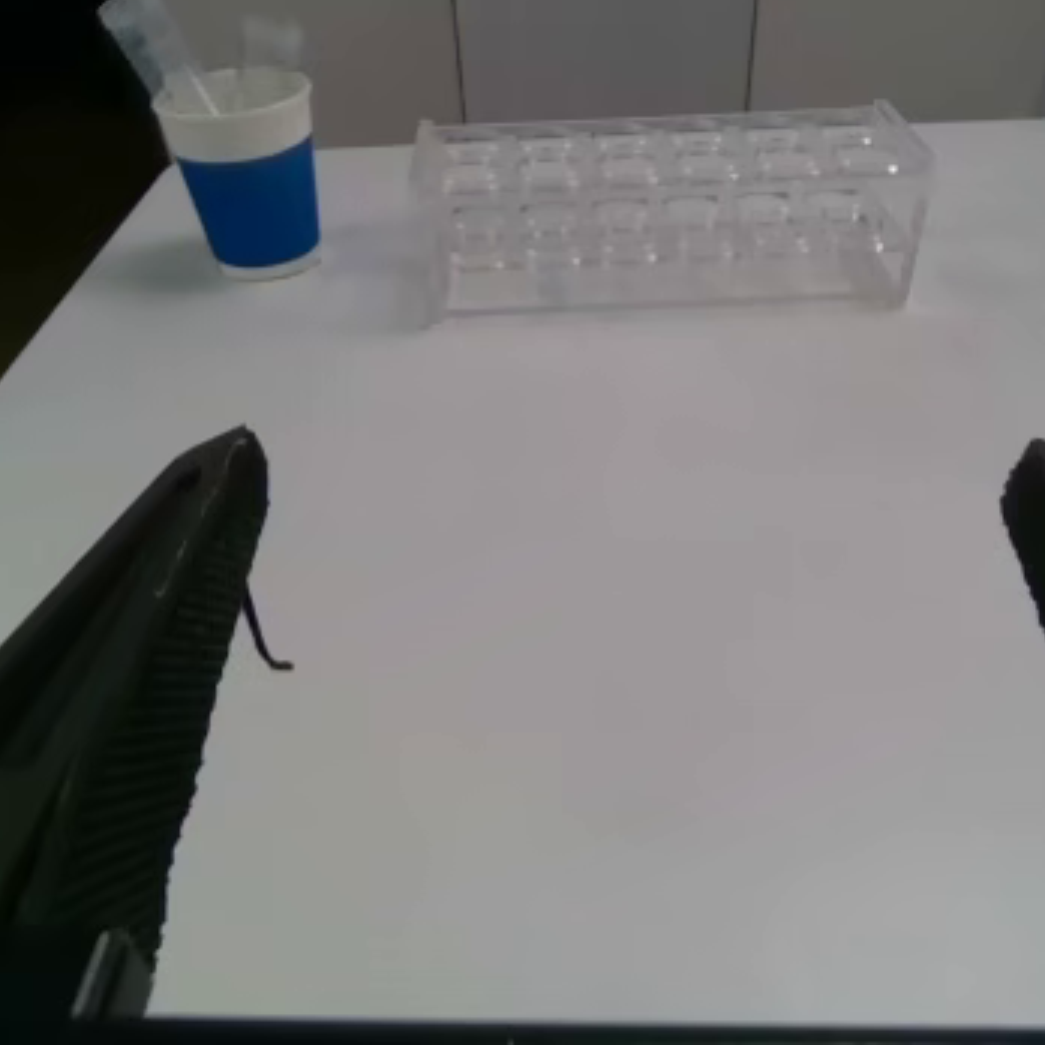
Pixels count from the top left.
What would the blue-and-white paper cup measure tip to tip?
[a] 6.1cm
[b] 10.8cm
[b] 10.8cm
width check, the blue-and-white paper cup vs 5cm: is it wider
[a] No
[b] Yes
[b] Yes
Estimate the camera's range to the blue-and-white paper cup.
[a] 47.3cm
[b] 90.6cm
[c] 173.4cm
[d] 24.7cm
[a] 47.3cm
